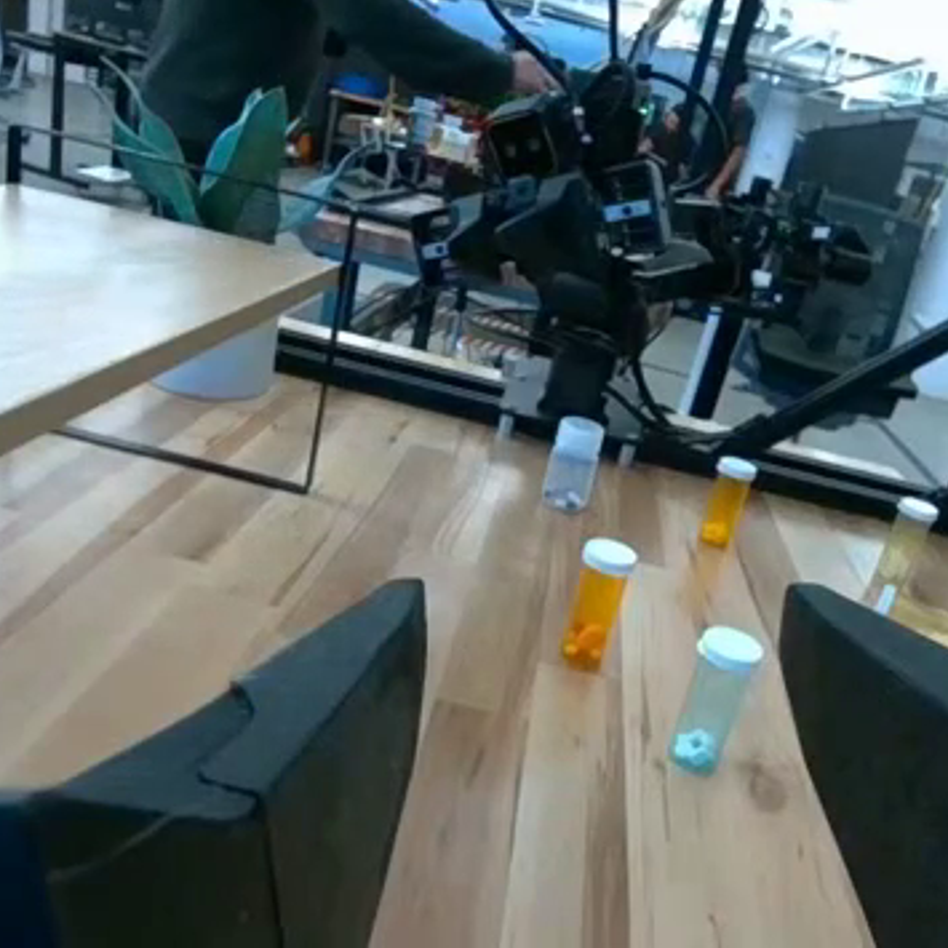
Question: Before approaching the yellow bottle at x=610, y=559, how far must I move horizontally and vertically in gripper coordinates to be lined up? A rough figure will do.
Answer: Right by 2 centimetres and down by 13 centimetres.

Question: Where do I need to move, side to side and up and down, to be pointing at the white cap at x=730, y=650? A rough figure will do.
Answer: Right by 7 centimetres and down by 14 centimetres.

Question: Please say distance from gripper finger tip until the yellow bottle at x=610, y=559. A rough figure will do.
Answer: 32 centimetres.

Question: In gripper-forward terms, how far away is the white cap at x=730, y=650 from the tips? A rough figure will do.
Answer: 22 centimetres.

